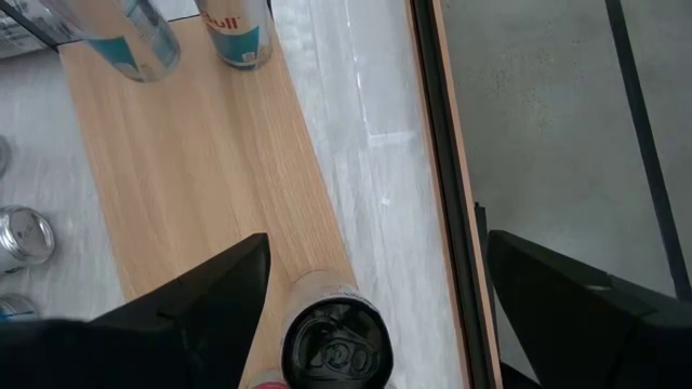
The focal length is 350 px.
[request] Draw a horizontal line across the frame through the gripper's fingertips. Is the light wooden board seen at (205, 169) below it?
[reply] No.
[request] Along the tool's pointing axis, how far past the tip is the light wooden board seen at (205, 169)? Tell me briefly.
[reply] 214 millimetres from the fingertips.
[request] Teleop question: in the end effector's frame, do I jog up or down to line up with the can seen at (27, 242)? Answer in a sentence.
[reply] Go down.
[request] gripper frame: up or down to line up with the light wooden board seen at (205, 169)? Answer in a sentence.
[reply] The gripper should go down.
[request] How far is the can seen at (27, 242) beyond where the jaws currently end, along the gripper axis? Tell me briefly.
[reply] 171 millimetres more.
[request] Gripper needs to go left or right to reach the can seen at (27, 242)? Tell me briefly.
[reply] Left.
